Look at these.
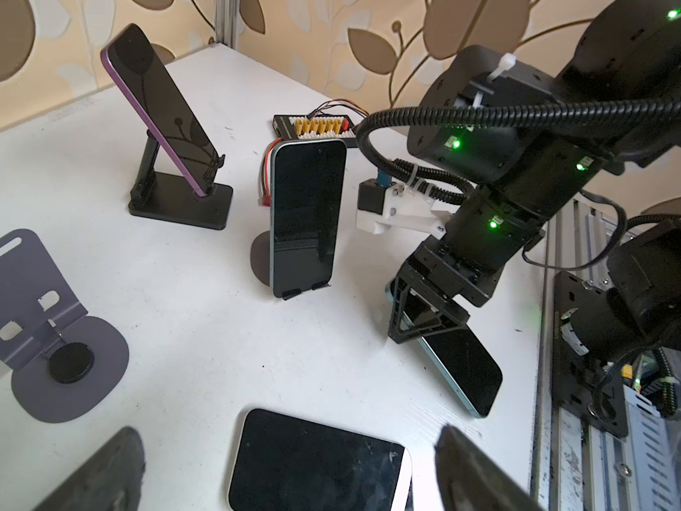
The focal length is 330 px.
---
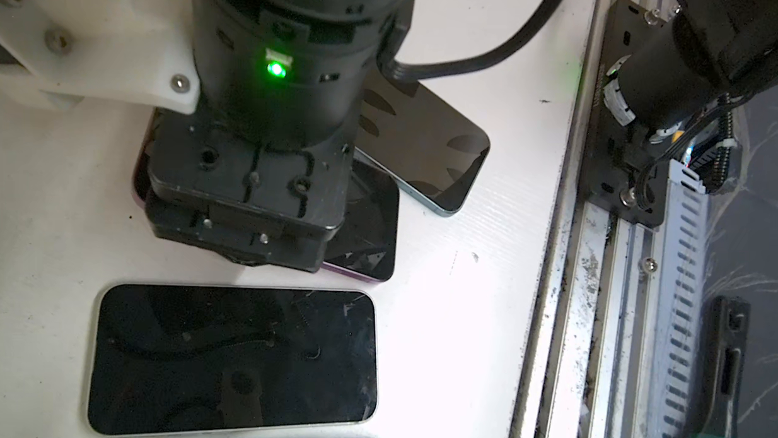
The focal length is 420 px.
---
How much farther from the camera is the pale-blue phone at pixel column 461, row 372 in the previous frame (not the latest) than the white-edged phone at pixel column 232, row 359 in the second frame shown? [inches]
3.8in
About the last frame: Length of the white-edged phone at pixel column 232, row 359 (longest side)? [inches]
5.7in
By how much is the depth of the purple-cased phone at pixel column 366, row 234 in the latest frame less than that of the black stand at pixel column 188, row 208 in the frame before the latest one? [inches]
5.4in
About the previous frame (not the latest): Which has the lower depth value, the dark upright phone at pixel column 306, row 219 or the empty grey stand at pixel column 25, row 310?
the empty grey stand
